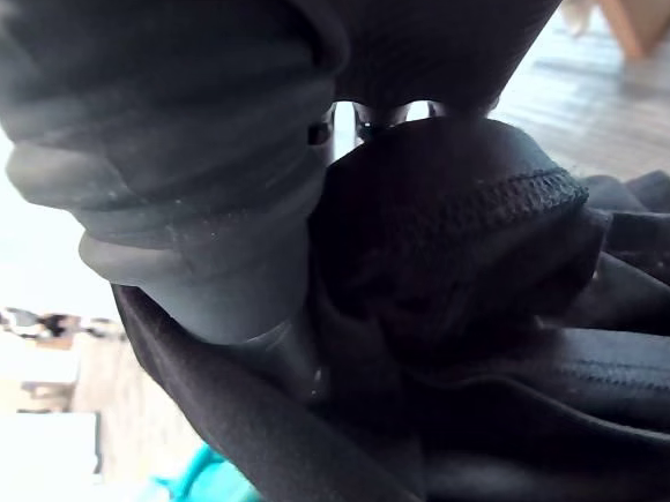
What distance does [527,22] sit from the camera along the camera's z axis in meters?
0.067

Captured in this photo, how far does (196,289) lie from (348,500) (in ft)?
0.151

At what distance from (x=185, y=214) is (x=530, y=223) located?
0.211 ft

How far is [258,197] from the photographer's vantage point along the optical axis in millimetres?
61

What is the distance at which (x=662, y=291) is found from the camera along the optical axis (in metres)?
0.123

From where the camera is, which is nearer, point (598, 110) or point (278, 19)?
point (278, 19)

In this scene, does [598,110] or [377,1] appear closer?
[377,1]

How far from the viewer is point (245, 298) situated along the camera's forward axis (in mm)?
65

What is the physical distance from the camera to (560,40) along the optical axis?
742mm

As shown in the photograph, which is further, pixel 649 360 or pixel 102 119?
pixel 649 360

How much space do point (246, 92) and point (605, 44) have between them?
88.5cm

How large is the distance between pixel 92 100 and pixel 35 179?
15 millimetres

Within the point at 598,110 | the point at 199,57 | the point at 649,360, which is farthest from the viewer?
the point at 598,110

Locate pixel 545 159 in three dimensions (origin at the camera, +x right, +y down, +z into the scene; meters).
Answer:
(0.046, -0.020, 0.078)

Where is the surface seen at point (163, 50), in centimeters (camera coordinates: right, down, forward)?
(-2.1, -2.5, 4.4)

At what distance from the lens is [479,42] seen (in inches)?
2.70

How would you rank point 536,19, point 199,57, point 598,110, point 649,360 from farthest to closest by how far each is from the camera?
point 598,110 → point 649,360 → point 536,19 → point 199,57

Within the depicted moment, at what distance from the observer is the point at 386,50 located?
0.228 feet

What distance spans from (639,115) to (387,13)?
754 mm

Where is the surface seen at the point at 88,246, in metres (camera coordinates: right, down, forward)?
(-0.043, -0.001, 0.060)

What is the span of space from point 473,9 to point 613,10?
69.6cm

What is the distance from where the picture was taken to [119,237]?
5.7 centimetres

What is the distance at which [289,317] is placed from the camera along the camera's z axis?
0.070 m
